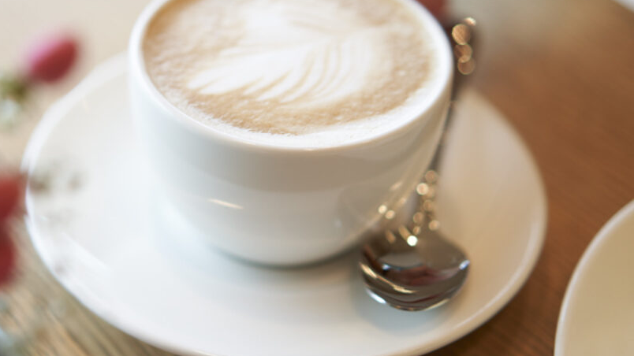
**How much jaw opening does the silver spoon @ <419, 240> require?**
Roughly 1.1 inches

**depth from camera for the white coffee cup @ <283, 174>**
Roughly 12.3 inches

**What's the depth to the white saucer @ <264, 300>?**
Roughly 13.1 inches

